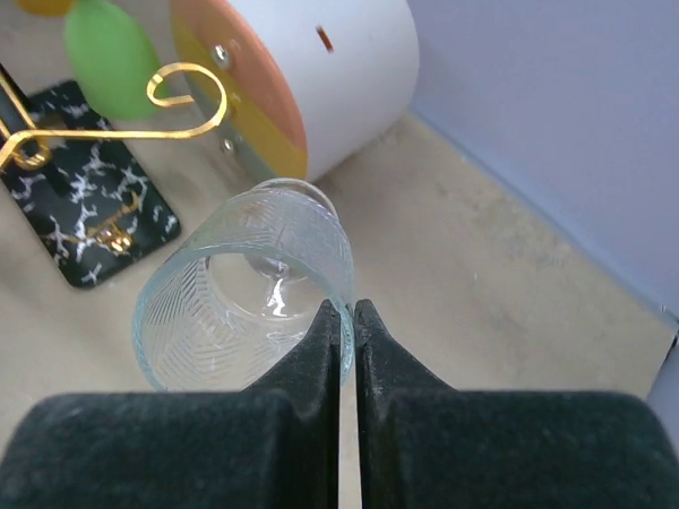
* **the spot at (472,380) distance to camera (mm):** 567
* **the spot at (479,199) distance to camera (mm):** 657
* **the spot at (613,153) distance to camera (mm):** 541
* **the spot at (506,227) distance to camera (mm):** 649
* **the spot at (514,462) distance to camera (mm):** 30
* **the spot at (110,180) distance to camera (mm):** 556
